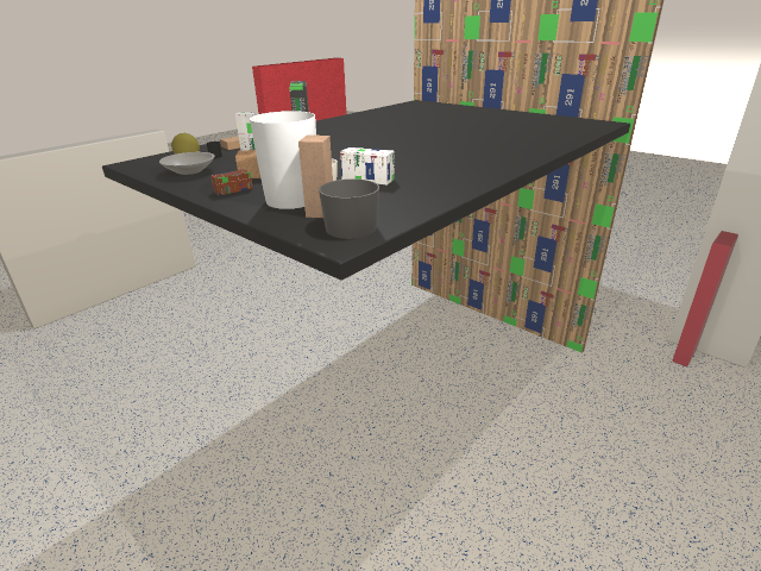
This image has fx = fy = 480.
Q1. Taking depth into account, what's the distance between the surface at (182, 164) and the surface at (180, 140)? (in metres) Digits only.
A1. 0.073

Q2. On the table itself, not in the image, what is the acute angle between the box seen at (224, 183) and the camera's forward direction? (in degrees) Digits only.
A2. 55

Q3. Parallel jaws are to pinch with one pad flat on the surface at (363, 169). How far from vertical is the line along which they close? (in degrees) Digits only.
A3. 90

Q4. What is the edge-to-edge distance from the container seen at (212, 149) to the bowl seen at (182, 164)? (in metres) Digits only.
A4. 0.059

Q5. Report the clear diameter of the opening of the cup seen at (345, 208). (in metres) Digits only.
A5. 0.094

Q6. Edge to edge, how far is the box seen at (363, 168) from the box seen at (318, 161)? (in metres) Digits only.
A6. 0.165

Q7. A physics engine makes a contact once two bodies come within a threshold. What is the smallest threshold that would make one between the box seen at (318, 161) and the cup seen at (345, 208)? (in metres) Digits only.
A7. 0.017

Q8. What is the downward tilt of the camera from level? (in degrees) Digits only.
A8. 29

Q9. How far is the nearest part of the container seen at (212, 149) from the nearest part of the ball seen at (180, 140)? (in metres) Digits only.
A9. 0.018

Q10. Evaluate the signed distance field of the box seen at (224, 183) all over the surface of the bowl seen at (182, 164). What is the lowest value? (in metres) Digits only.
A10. 0.130

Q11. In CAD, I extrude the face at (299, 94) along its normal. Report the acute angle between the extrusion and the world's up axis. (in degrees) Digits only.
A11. 89

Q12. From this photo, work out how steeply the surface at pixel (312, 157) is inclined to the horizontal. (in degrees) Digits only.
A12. 90

